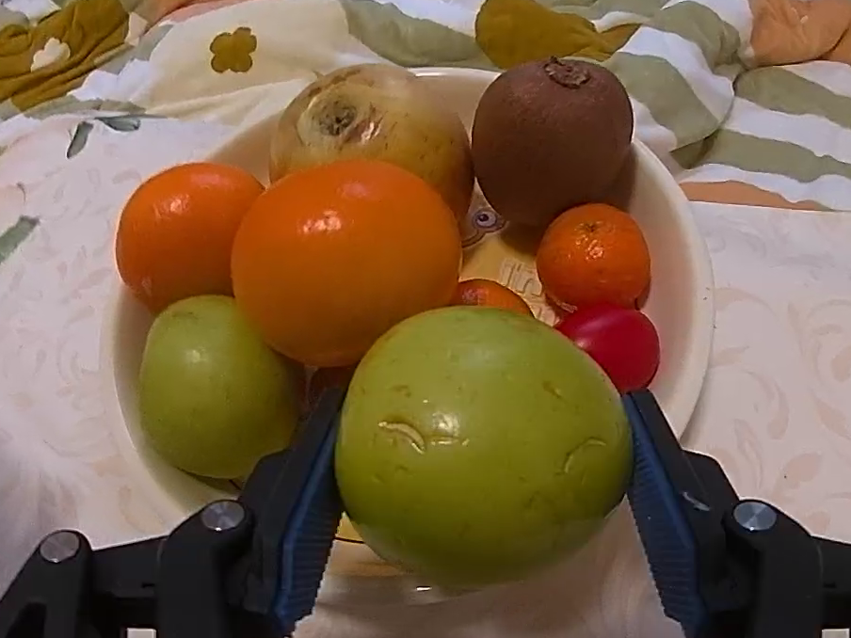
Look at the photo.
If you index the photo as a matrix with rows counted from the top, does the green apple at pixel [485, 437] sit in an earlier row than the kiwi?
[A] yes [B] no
[B] no
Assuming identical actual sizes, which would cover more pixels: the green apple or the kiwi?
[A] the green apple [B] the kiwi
[A] the green apple
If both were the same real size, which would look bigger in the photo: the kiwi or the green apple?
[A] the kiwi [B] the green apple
[B] the green apple
